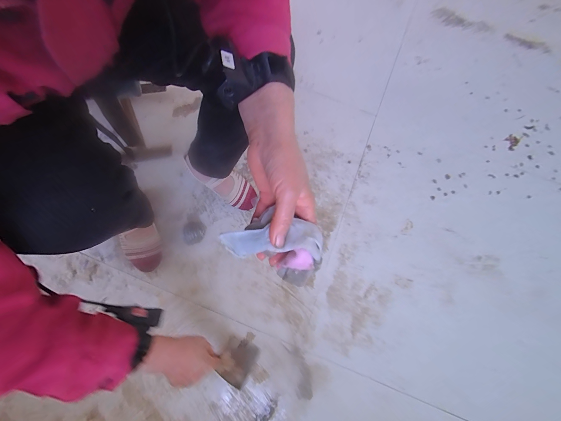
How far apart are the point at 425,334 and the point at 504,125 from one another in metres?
0.72

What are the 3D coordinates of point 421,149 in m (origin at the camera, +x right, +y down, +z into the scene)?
(0.447, -0.191, 0.746)

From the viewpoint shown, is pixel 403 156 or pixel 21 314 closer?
pixel 21 314

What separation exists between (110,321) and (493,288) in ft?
2.72

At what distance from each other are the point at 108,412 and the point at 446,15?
187.4 centimetres

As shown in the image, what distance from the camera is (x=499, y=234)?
644 mm

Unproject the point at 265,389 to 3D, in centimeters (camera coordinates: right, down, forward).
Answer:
(-3.4, 39.9, 52.7)

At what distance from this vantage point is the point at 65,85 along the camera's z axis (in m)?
0.21

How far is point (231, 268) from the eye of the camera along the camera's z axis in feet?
2.03

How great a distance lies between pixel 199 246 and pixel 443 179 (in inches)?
29.14

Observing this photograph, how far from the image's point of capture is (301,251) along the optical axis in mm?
237

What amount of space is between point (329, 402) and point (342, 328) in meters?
0.15

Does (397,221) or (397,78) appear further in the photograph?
(397,78)

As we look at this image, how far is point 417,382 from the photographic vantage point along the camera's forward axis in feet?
1.78

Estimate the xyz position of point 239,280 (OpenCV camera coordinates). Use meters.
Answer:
(-0.106, 0.179, 0.609)

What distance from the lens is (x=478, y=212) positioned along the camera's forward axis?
2.229 feet

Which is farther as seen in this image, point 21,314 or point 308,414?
point 308,414

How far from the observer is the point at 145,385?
514 millimetres

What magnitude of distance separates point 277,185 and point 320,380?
0.53 m

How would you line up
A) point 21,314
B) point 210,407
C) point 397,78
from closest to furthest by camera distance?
point 21,314, point 210,407, point 397,78

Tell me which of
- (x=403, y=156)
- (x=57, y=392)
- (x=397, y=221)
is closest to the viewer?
(x=57, y=392)

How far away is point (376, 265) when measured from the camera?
2.066 feet

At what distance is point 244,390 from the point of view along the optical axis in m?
0.52
